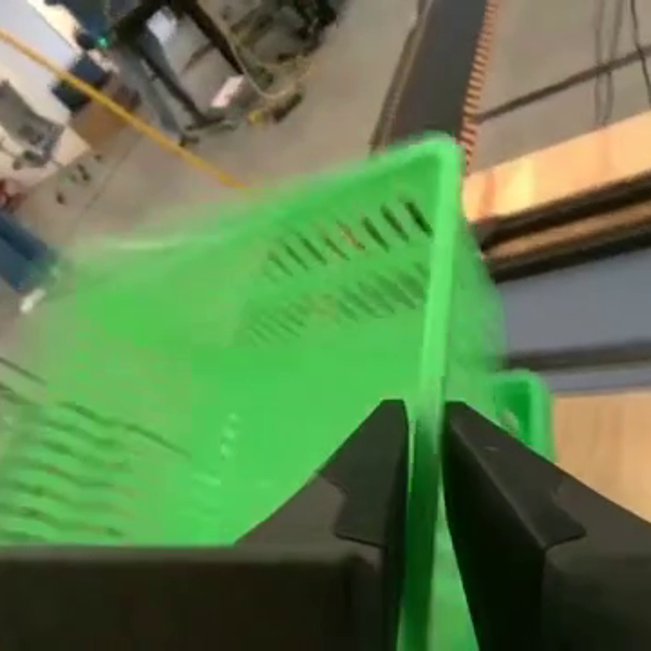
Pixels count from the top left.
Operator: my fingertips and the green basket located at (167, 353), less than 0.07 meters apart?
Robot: no
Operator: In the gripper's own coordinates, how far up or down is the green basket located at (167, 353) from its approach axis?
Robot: 0.040 meters down
